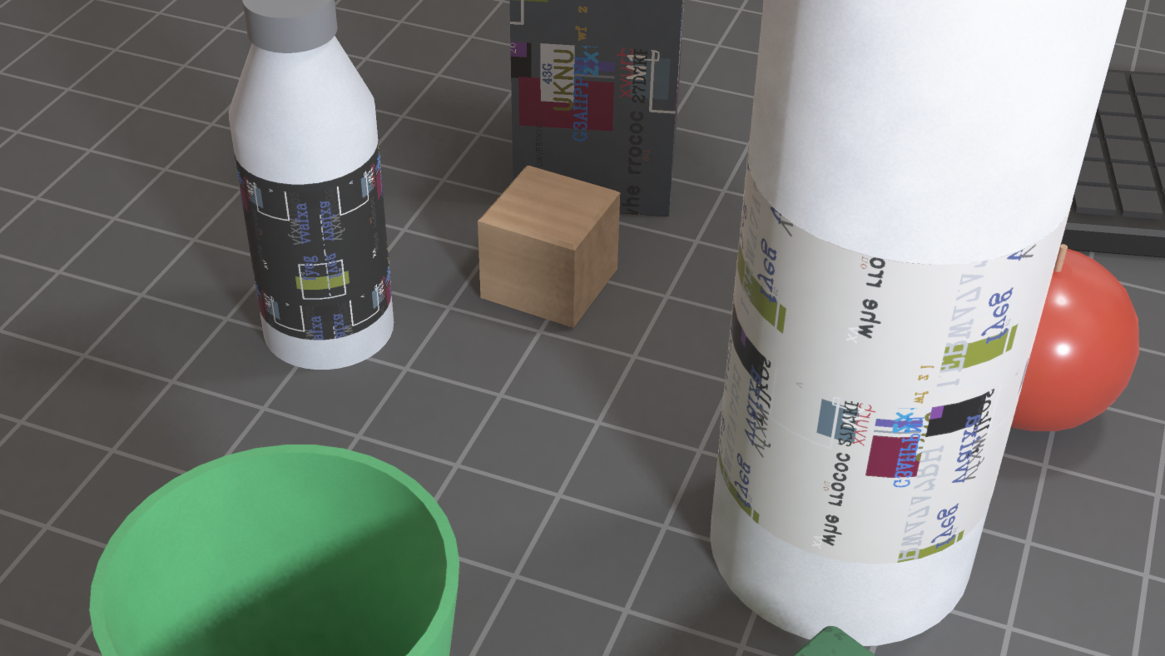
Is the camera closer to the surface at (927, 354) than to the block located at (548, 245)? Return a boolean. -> True
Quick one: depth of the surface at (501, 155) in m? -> 0.697 meters
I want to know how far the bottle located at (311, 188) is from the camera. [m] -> 0.533 meters
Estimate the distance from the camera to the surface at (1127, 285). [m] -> 0.632 meters
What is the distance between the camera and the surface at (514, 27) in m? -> 0.609 meters
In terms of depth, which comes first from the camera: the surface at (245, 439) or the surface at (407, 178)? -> The surface at (245, 439)
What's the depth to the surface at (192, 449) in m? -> 0.554 meters
